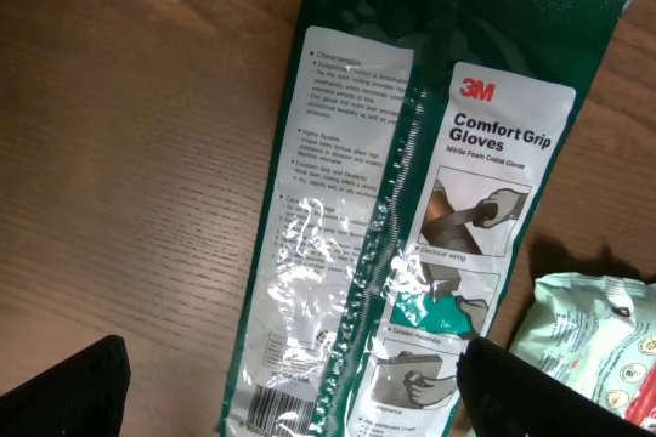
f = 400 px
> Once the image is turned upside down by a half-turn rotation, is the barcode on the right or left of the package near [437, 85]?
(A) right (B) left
A
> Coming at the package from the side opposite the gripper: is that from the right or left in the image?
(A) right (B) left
A
